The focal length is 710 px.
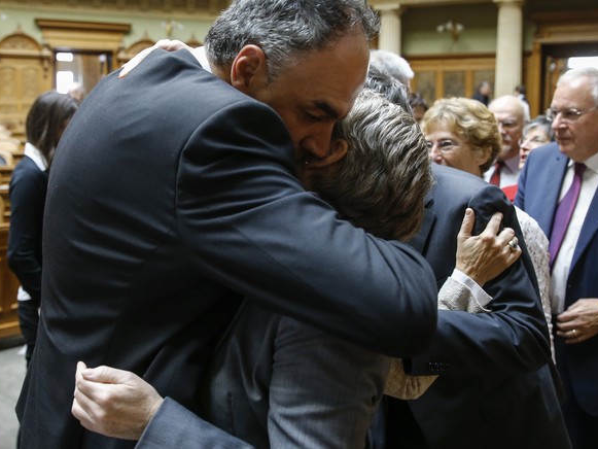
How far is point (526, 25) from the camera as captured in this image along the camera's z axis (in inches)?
557

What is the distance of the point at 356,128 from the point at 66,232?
454mm

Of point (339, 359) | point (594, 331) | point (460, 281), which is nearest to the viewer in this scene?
point (339, 359)

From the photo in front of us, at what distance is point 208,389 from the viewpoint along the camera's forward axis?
103 centimetres

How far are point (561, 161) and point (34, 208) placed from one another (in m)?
2.05

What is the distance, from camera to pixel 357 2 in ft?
3.39

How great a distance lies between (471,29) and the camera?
14.5 meters

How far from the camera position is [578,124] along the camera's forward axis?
8.17ft

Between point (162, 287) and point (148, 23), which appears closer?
point (162, 287)

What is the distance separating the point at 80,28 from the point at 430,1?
7.16 m

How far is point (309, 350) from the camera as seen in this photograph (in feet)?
3.05

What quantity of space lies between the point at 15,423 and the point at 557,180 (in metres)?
2.97

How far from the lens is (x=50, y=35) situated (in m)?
14.6

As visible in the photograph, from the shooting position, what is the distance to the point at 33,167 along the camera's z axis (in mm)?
2851

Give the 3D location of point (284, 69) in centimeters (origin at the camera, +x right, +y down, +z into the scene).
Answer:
(-2, -22, 101)

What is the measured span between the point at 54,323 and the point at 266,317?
0.35 metres

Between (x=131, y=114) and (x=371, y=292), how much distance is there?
405mm

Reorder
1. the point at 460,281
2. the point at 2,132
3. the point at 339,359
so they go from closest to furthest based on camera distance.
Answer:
the point at 339,359, the point at 460,281, the point at 2,132

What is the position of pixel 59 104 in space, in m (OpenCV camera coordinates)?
(-1.00, -0.50, 3.00)

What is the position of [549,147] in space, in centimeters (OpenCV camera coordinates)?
(99, -30, 277)

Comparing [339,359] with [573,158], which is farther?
[573,158]

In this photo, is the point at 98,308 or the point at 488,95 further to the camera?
the point at 488,95

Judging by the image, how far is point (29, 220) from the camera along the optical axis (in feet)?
9.35
